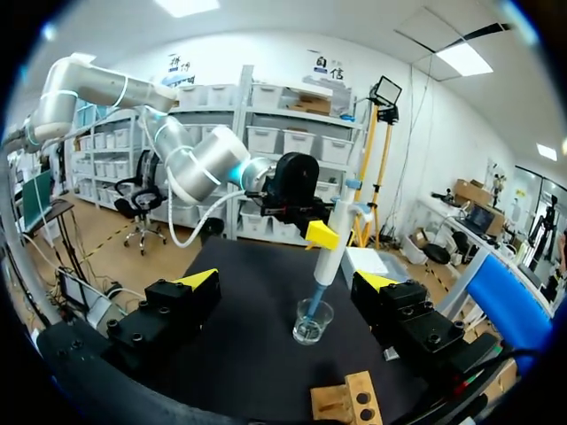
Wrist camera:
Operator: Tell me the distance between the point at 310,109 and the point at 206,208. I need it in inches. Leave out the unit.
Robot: 57.5
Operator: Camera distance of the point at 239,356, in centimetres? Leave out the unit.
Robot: 24.8
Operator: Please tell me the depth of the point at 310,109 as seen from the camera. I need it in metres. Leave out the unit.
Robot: 1.615
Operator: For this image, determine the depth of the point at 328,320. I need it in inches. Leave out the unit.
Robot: 10.8
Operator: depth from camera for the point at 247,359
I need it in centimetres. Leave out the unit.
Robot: 24.6
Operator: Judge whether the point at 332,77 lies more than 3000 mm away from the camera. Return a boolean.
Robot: false
